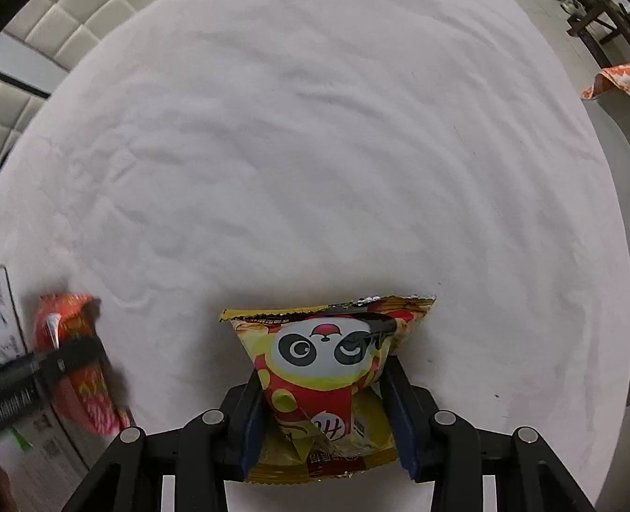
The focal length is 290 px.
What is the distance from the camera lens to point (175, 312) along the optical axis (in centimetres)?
14.4

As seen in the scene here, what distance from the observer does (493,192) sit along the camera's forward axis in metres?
0.12

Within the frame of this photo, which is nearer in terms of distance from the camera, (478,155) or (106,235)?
(478,155)

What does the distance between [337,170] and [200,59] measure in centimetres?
11.3

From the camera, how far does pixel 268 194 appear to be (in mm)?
135

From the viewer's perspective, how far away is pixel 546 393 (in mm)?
119

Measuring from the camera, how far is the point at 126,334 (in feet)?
0.49

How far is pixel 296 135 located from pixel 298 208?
0.121 ft

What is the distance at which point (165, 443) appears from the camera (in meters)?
0.06

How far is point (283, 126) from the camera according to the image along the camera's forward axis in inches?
5.21

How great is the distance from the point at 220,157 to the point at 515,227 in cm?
15.5

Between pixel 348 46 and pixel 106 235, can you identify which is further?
pixel 106 235

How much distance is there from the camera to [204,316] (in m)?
0.14

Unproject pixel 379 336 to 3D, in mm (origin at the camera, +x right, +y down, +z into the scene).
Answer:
(21, 27, 91)

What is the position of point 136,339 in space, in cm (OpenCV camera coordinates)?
(-11.2, 4.8, 14.8)

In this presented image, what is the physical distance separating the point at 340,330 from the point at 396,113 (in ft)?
0.35

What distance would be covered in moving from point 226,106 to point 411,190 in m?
0.10

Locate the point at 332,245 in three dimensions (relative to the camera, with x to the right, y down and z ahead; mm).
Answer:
(8, -5, 132)

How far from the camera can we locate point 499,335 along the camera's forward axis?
0.12 metres

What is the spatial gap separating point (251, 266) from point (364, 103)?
0.10m
